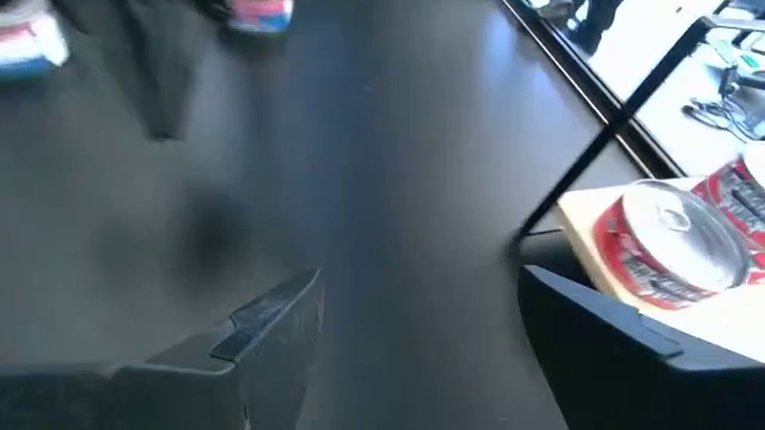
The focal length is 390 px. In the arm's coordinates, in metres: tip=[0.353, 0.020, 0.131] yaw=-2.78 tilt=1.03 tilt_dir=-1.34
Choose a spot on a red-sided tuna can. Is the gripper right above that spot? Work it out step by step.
Red-sided tuna can: pixel (673, 252)
Going straight down, the gripper lands at: (355, 396)
Offset right in the picture ≈ 0.184 m
Offset up in the picture ≈ 0.076 m
Picture right, in the arm's axes = (cos(yaw), sin(yaw)) = (cos(-2.78), sin(-2.78)) = (-0.935, -0.354)
Picture up, in the arm's axes = (-sin(yaw), cos(yaw)) = (0.354, -0.935)
Move = offset right × picture right + offset up × picture up = 0.184 × (-0.935, -0.354) + 0.076 × (0.354, -0.935) = (-0.145, -0.136) m
New position = tip + move = (0.353, 0.020) + (-0.145, -0.136) = (0.208, -0.116) m
Length of the move = √((-0.145)² + (-0.136)²) = 0.199 m
Lined up (within 0.02 m)? 0.199 ≥ 0.02, so no
